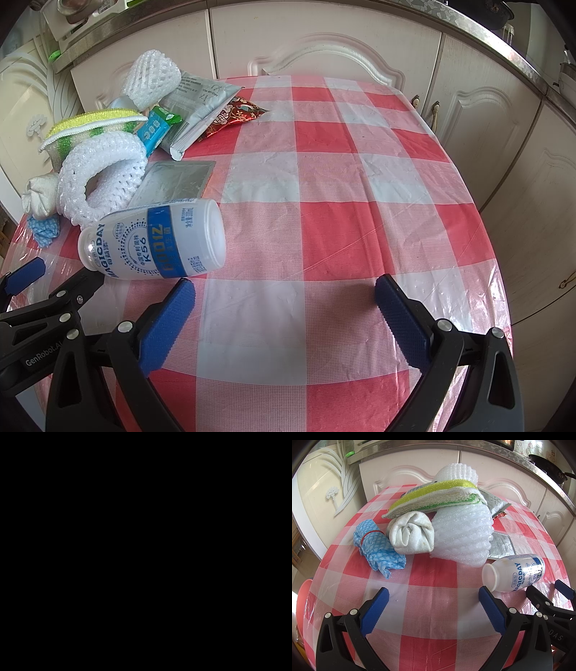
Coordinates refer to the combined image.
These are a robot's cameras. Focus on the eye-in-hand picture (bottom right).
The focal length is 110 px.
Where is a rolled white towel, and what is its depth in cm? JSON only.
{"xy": [413, 532], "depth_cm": 8.2}
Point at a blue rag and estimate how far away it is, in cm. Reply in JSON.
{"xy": [377, 546], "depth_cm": 10.2}
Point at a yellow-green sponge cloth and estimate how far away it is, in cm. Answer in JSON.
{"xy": [434, 493], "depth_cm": 8.9}
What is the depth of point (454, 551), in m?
0.10
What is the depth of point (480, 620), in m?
0.10
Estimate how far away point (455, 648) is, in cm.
7.8
